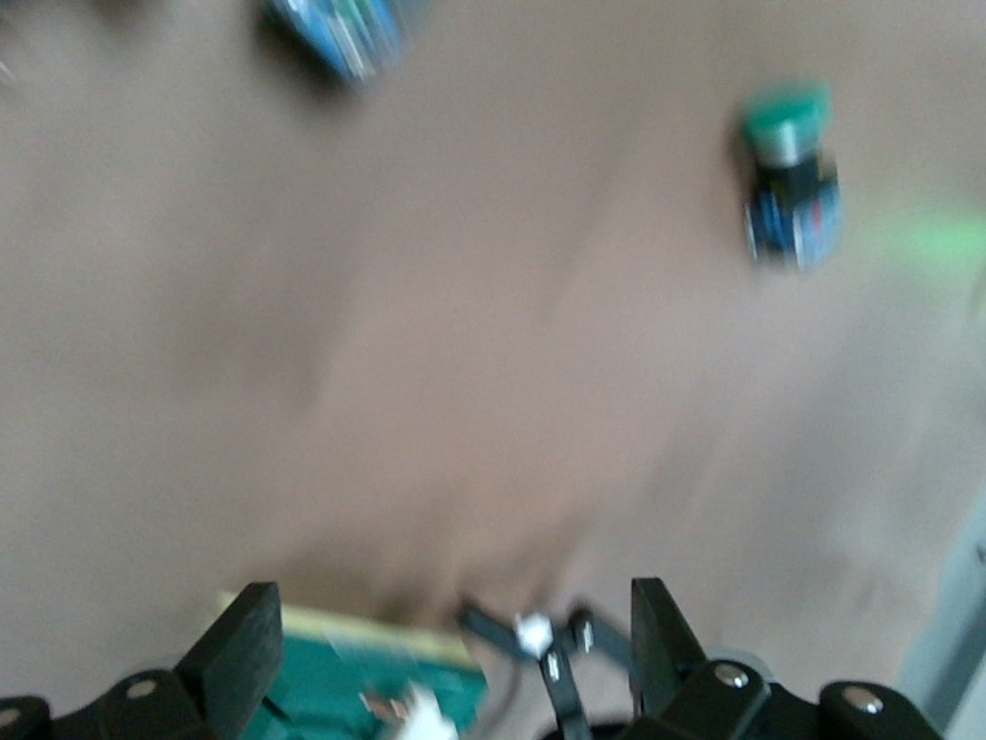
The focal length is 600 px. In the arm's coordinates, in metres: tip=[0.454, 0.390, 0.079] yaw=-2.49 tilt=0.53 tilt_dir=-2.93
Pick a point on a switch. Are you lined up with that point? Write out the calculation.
Switch: pixel (347, 685)
Spot straight below the gripper: (364, 462)
Error right in the picture ~ -0.025 m
Error up in the picture ~ -0.066 m
Picture right, in the arm's axes = (cos(yaw), sin(yaw)) = (cos(-2.49), sin(-2.49)) = (-0.795, -0.606)
Picture up, in the arm's axes = (-sin(yaw), cos(yaw)) = (0.606, -0.795)
Move = error right * picture right + error up * picture up = -0.025 * (-0.795, -0.606) + (-0.066) * (0.606, -0.795) = (-0.020, 0.068) m
Target = tip + move = (0.454, 0.390) + (-0.020, 0.068) = (0.434, 0.458) m
Length of the move = sqrt((-0.020)**2 + 0.068**2) = 0.071 m
Lined up (within 0.02 m)? 0.071 >= 0.02, so no
